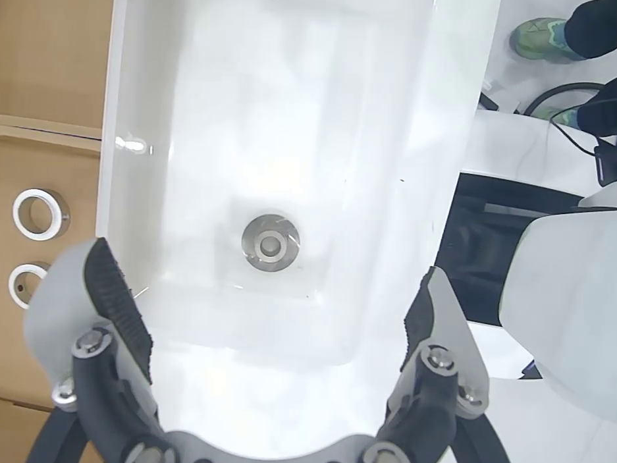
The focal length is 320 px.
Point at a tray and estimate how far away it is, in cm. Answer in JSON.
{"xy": [115, 101], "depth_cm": 20.1}
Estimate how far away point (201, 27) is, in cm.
27.0
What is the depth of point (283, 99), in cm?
28.2
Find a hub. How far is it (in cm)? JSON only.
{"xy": [270, 242], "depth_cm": 29.3}
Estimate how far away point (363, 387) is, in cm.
33.8
